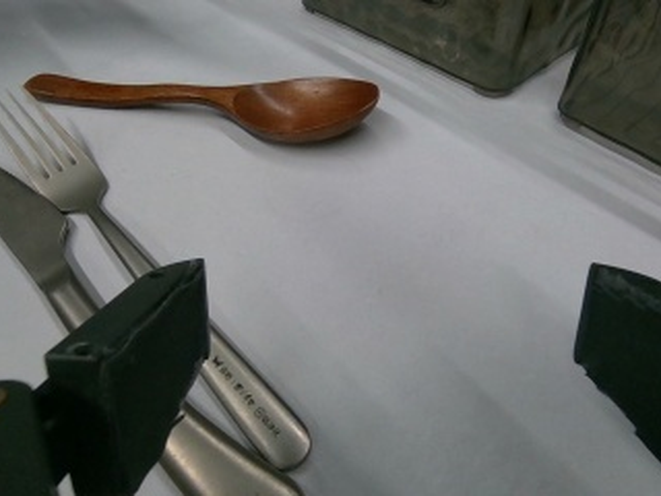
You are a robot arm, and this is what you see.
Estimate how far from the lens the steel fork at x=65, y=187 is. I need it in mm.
I'd estimate 186 millimeters.

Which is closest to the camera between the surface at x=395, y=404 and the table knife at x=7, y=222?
I'd say the surface at x=395, y=404.

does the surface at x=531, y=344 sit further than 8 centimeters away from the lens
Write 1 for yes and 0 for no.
1

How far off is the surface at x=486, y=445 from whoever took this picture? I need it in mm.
The surface at x=486, y=445 sits about 111 millimeters away.

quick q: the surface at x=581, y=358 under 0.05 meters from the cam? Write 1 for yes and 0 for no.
0

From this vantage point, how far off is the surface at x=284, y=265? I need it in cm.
Depth: 15.3 centimeters.

